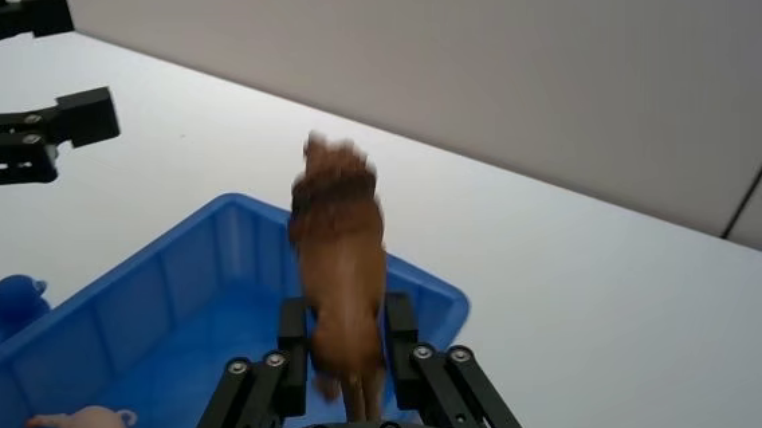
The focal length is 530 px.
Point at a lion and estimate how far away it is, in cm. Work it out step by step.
Position in the image: (340, 251)
Opposite edges: (301, 279), (385, 274)
Size in pixels = √((385 − 301)² + (279 − 274)²) = 84 px
Physical size ≈ 2.7 cm
Depth = focal length × physical size ÷ size in pixels = 530 × 2.7 ÷ 84 = 17.0 cm
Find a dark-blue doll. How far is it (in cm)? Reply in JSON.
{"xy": [4, 311], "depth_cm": 31.7}
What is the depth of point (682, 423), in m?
0.307
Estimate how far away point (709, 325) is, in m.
0.370
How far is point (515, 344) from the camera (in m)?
0.351
